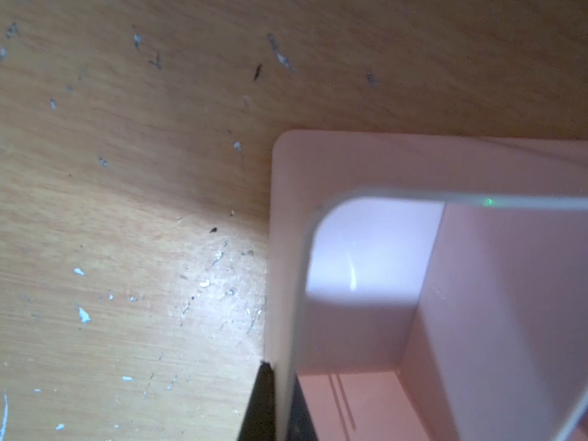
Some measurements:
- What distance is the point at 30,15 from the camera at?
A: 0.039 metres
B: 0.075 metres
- B
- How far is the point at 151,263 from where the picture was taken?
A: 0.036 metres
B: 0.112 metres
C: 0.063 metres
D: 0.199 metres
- B
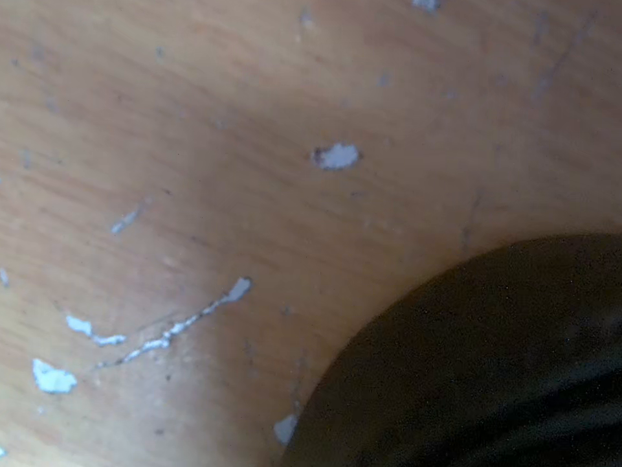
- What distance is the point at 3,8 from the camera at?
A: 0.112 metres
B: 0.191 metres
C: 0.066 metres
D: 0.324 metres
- C
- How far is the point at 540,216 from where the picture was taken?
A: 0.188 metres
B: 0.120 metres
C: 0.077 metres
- C
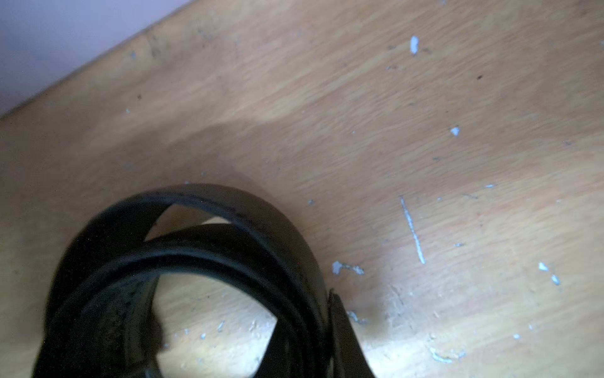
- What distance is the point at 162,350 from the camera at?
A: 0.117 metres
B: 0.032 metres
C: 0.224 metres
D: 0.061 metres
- A
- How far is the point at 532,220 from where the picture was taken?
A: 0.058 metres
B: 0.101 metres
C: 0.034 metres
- B
